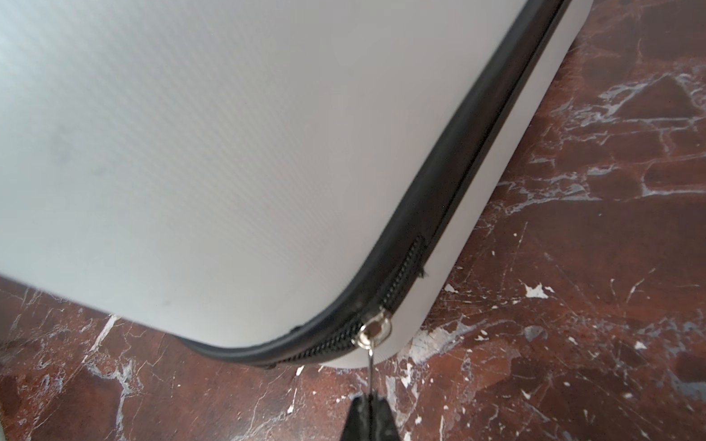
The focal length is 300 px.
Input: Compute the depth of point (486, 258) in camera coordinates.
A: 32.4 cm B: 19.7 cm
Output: B
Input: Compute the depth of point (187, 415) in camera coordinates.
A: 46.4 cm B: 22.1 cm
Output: B
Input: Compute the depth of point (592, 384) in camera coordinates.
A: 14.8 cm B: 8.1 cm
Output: A
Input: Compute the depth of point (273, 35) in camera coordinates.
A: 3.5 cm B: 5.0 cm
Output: B
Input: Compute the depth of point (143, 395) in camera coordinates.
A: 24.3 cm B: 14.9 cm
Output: A
